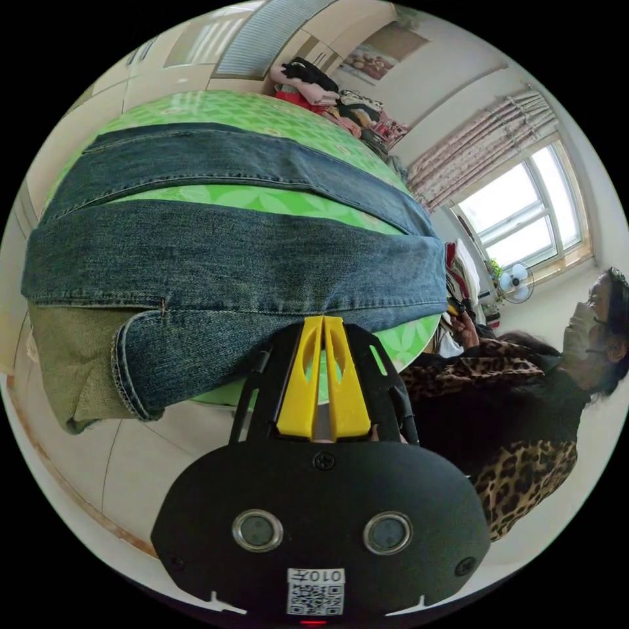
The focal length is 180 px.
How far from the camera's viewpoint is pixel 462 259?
105.8 centimetres

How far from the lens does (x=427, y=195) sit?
5.169ft

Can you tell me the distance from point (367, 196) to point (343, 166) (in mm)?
117

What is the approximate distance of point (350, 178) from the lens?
0.356 m

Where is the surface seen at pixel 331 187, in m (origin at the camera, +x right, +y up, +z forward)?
(0.026, 0.249, 0.291)

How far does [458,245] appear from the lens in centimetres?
113.8

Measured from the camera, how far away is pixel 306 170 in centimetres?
26.8

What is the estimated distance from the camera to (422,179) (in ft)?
4.742

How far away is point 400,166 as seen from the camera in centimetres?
147.2

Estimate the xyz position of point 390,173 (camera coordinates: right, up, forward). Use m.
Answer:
(0.323, 0.648, 0.619)

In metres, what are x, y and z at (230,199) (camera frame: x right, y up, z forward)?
(-0.101, 0.142, 0.175)

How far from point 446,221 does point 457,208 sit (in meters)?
0.309

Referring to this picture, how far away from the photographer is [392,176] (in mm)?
625

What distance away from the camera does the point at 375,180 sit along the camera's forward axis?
436 mm
